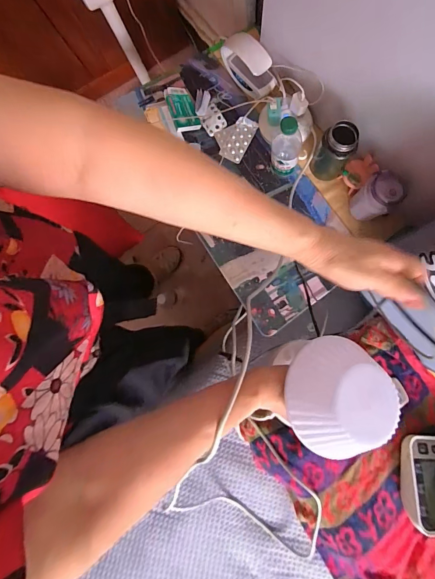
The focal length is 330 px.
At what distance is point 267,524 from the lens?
35.32 inches

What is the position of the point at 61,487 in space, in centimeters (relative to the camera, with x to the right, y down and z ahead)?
(-12.5, 15.1, 37.4)

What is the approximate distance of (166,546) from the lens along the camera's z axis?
3.052 ft

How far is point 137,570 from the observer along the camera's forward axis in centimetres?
93.7

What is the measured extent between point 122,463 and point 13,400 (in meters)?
0.185

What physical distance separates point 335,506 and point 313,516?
0.194 ft

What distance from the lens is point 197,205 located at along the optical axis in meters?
0.285

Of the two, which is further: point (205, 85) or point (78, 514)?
point (205, 85)

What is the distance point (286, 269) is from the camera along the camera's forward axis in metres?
0.763

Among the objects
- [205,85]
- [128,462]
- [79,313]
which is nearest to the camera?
[79,313]

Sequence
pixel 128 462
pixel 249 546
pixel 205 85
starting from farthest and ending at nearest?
pixel 249 546, pixel 205 85, pixel 128 462

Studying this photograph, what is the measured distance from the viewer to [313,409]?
421mm

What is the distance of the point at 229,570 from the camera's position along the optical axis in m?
0.907

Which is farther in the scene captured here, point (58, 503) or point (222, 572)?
point (222, 572)

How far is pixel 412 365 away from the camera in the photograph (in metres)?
0.719

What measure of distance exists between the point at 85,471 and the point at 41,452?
140 mm

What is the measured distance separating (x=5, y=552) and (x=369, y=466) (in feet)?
2.306

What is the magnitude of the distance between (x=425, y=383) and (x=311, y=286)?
1.011 ft

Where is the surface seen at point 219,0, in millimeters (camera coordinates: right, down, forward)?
(4, -1162, 1047)

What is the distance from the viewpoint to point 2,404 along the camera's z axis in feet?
0.796

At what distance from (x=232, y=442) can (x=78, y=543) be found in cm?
58.5

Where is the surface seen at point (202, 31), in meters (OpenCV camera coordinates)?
(-0.068, -1.116, 1.172)

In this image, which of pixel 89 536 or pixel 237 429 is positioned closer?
pixel 89 536
